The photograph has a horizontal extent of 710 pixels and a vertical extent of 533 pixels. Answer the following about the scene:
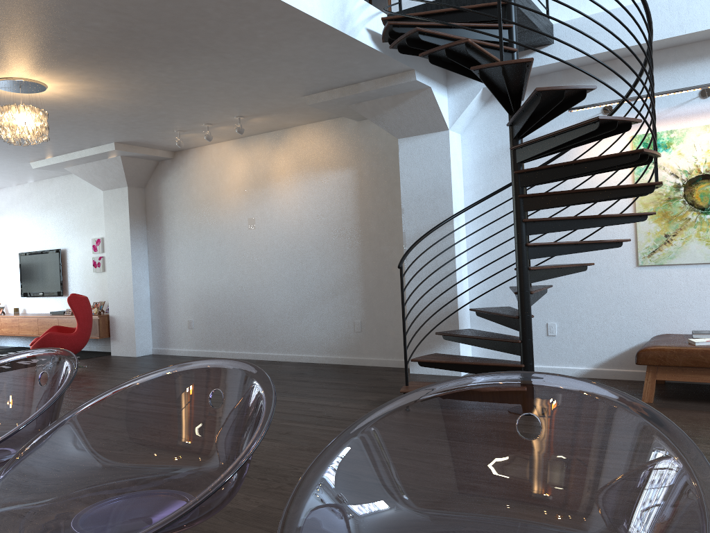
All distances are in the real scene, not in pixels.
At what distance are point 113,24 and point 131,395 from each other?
152 inches

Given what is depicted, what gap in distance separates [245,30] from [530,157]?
7.63ft

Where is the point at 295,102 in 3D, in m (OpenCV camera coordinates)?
(-0.64, -1.77, 6.65)

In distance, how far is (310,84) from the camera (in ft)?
19.8

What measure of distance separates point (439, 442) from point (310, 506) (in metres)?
0.24

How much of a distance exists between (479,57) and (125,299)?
696 cm

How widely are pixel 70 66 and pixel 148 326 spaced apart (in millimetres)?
4995

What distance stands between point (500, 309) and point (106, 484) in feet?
15.3

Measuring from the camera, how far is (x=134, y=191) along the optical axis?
365 inches

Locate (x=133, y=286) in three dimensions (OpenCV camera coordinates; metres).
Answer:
(-3.31, 0.31, 9.18)

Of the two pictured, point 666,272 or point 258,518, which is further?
point 666,272

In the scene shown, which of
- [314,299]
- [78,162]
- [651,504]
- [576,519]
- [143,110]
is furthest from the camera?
[78,162]

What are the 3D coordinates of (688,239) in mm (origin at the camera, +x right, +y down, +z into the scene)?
(2952, -242, 5437)

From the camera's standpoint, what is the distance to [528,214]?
6216 mm

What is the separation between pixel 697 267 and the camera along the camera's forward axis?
542 centimetres

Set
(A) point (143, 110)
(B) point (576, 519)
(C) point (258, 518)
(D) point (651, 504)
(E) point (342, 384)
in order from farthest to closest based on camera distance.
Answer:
(A) point (143, 110) → (E) point (342, 384) → (C) point (258, 518) → (B) point (576, 519) → (D) point (651, 504)

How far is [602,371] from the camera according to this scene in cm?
586

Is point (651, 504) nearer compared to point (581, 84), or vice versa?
point (651, 504)

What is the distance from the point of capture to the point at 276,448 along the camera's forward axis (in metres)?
4.11

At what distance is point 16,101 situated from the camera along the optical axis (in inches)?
240

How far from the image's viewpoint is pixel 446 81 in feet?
20.8

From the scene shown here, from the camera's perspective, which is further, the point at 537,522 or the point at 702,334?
the point at 702,334

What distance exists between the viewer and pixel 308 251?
774cm
